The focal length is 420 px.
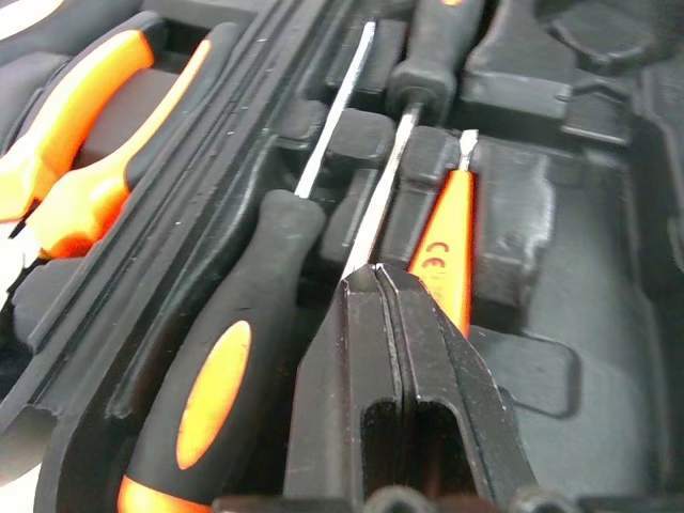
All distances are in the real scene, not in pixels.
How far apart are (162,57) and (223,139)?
0.071m

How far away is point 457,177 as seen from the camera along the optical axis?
4.77 inches

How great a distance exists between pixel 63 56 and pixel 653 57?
0.671 feet

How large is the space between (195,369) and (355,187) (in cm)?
6.5

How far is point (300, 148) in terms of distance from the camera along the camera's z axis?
5.01 inches

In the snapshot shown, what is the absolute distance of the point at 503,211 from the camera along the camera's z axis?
0.113 metres

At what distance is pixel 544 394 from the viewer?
0.334ft

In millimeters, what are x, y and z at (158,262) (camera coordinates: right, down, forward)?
(-43, 1, 99)

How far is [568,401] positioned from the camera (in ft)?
0.333

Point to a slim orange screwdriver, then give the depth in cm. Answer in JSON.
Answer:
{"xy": [447, 236], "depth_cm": 11.1}

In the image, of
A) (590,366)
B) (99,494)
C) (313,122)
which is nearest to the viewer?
(99,494)

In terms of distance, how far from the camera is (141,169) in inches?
4.53

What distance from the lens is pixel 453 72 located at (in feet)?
0.461

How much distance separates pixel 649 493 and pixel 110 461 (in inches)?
4.54

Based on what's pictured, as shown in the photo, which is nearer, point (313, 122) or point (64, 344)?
point (64, 344)

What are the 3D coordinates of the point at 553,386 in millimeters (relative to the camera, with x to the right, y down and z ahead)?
(52, 32, 103)

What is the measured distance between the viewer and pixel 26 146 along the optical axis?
4.65 inches

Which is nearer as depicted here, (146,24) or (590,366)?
(590,366)
